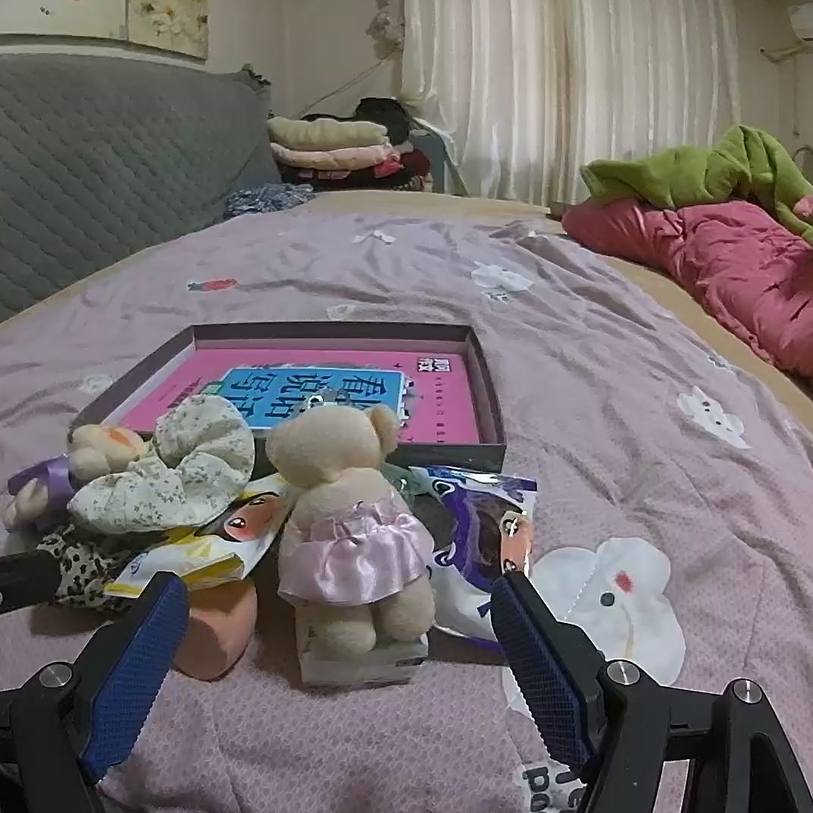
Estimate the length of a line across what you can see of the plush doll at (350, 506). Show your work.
True size ≈ 10.5 cm
Opposite edges: (341, 406), (364, 654)
Size in the image = sqrt((364 - 341)^2 + (654 - 406)^2) = 249 px
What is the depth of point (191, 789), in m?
0.15
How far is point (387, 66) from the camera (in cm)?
209.9
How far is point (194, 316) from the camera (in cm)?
56.9
